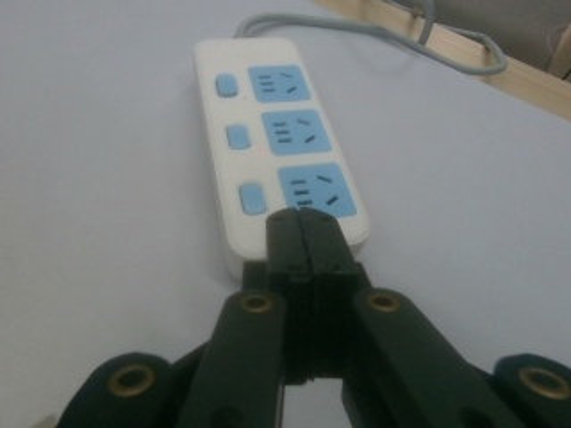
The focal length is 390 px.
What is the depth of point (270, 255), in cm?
9.1
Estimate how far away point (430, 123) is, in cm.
28.3
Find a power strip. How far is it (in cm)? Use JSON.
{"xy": [279, 163], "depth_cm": 20.5}
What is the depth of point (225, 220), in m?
0.184
